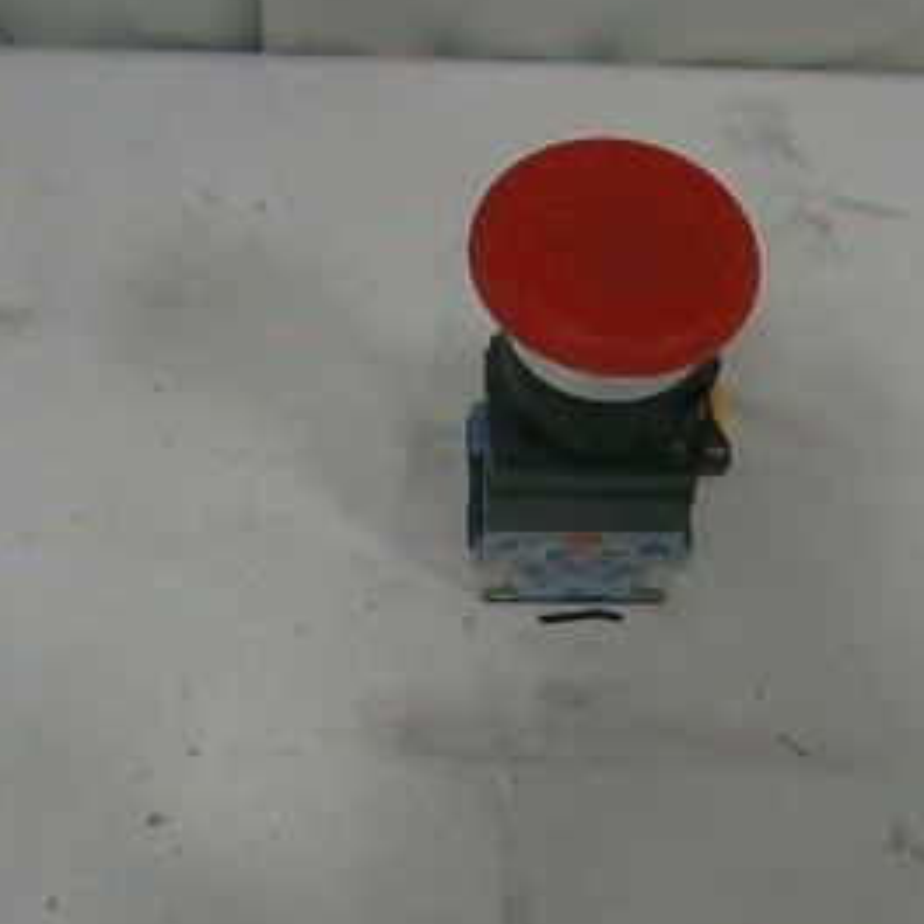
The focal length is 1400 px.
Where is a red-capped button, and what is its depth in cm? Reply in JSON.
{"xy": [614, 257], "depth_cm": 18.2}
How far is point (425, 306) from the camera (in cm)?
26.6
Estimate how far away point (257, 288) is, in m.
0.264
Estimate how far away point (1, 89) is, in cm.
27.7
